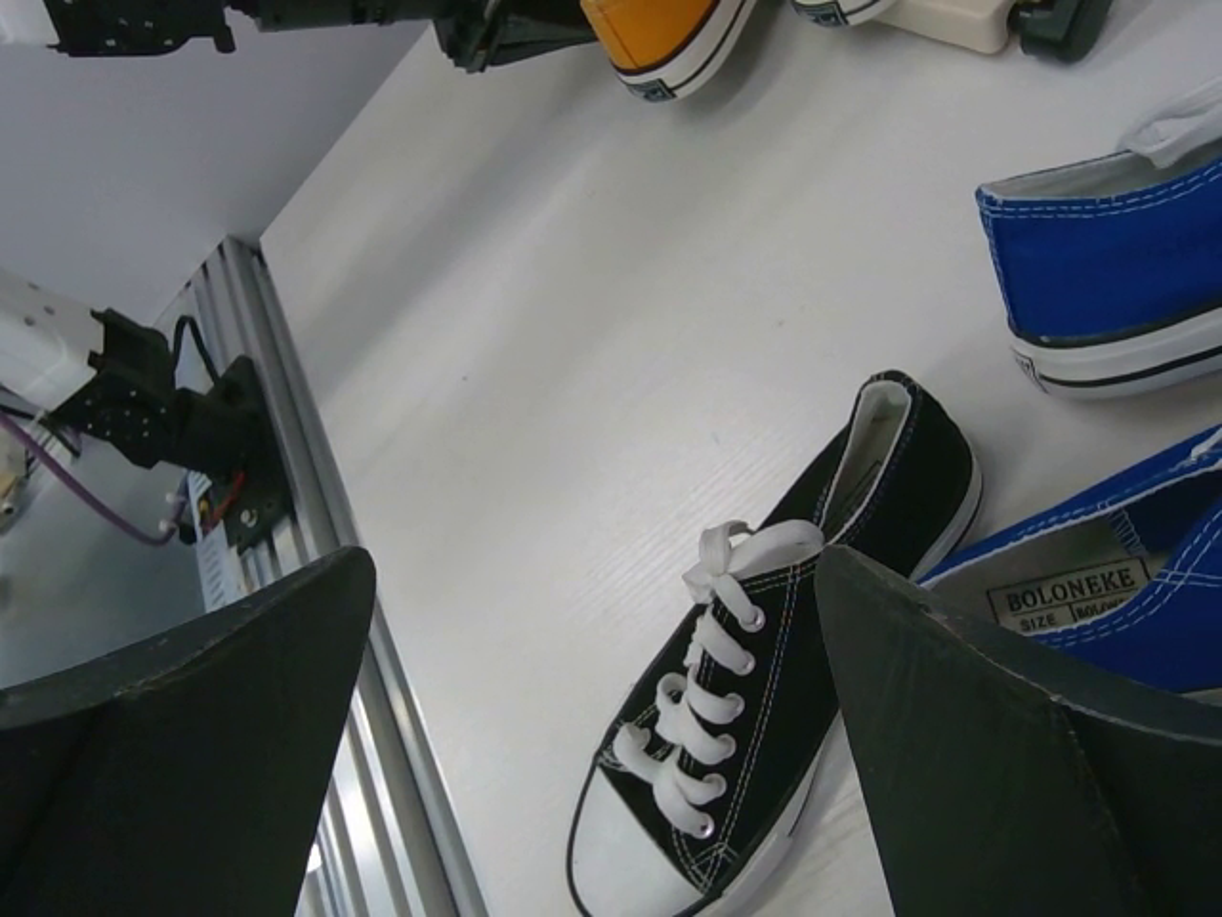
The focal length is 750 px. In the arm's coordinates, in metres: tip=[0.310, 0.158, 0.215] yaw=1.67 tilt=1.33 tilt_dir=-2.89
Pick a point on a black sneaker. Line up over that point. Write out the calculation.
Black sneaker: at (701, 772)
Going straight down, the gripper lands at: (857, 681)
Gap right in the image ≈ -0.049 m
Gap up in the image ≈ -0.035 m
Image right, in the arm's axes = (cos(yaw), sin(yaw)) = (cos(1.67), sin(1.67)) = (-0.099, 0.995)
Image up, in the arm's axes = (-sin(yaw), cos(yaw)) = (-0.995, -0.099)
Move = gap right × image right + gap up × image up = -0.049 × (-0.099, 0.995) + (-0.035) × (-0.995, -0.099) = (0.040, -0.045) m
Goal = tip + move = (0.310, 0.158) + (0.040, -0.045) = (0.350, 0.113) m
Distance to move = √(0.040² + (-0.045)²) = 0.060 m
Lined up before moving (within 0.02 m)? 0.060 ≥ 0.02, so no
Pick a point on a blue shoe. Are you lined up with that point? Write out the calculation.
Blue shoe: at (1104, 247)
Going straight down, the gripper lands at: (857, 681)
Gap right in the image ≈ 0.115 m
Gap up in the image ≈ 0.115 m
Image right, in the arm's axes = (cos(yaw), sin(yaw)) = (cos(1.67), sin(1.67)) = (-0.099, 0.995)
Image up, in the arm's axes = (-sin(yaw), cos(yaw)) = (-0.995, -0.099)
Move = gap right × image right + gap up × image up = 0.115 × (-0.099, 0.995) + 0.115 × (-0.995, -0.099) = (-0.126, 0.103) m
Goal = tip + move = (0.310, 0.158) + (-0.126, 0.103) = (0.184, 0.261) m
Distance to move = √((-0.126)² + 0.103²) = 0.163 m
Lined up (within 0.02 m)? 0.163 ≥ 0.02, so no
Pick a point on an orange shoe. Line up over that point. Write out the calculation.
Orange shoe: at (663, 46)
Going straight down, the gripper lands at: (857, 681)
Gap right in the image ≈ -0.040 m
Gap up in the image ≈ 0.324 m
Image right, in the arm's axes = (cos(yaw), sin(yaw)) = (cos(1.67), sin(1.67)) = (-0.099, 0.995)
Image up, in the arm's axes = (-sin(yaw), cos(yaw)) = (-0.995, -0.099)
Move = gap right × image right + gap up × image up = -0.040 × (-0.099, 0.995) + 0.324 × (-0.995, -0.099) = (-0.318, -0.072) m
Goal = tip + move = (0.310, 0.158) + (-0.318, -0.072) = (-0.008, 0.086) m
Distance to move = √((-0.318)² + (-0.072)²) = 0.326 m
Lined up before moving (within 0.02 m)? 0.326 ≥ 0.02, so no
